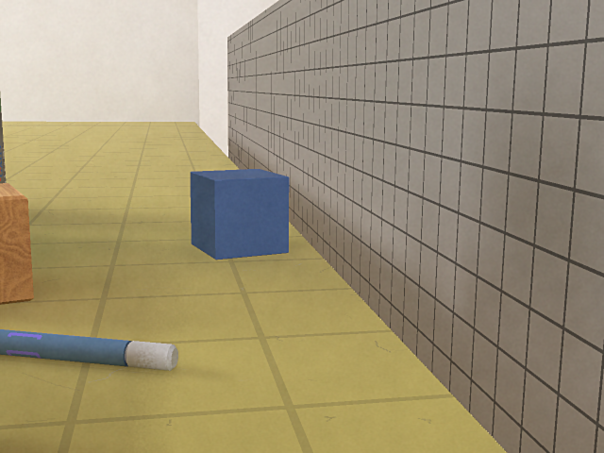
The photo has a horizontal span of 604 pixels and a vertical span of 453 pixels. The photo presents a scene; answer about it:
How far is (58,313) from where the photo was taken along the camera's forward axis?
10.86 inches

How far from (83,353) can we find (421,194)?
28.5cm

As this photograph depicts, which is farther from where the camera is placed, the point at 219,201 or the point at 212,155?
the point at 212,155

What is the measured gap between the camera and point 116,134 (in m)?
1.277

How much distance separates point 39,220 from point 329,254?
32.5cm

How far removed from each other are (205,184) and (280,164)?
25.40 inches

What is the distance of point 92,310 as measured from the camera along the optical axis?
0.918ft

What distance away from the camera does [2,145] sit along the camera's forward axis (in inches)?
16.13

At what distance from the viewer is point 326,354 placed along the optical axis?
0.777 feet

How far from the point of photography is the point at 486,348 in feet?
1.230

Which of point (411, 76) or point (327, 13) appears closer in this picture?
point (411, 76)

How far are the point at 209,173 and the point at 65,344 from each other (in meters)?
0.173

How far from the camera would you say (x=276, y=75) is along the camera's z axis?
102.4 centimetres

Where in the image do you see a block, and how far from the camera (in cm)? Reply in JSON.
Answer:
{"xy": [239, 212], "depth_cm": 36.4}

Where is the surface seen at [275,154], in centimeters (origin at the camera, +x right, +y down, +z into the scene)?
(-3.8, -10.3, 105.9)

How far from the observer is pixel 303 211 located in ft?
2.808

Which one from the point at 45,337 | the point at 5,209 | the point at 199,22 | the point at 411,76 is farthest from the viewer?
the point at 199,22

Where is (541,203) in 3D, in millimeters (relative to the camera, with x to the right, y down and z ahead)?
(102, -10, 317)
